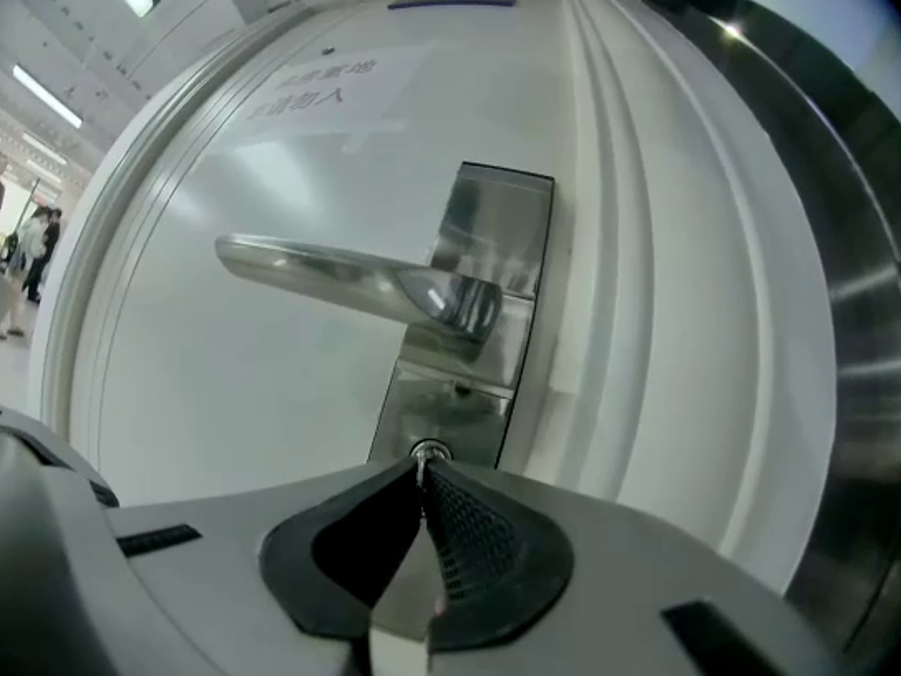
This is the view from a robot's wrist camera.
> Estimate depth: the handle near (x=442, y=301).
8.1cm, roughly.
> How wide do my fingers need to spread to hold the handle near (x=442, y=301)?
Best guess: 2.1cm.
